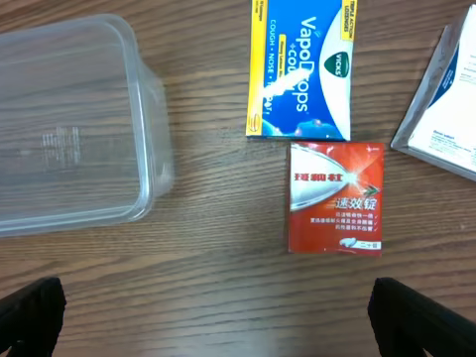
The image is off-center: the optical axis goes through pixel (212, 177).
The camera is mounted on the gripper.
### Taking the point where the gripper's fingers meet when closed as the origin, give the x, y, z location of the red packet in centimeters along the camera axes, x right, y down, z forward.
(9.6, 0.0, 15.5)

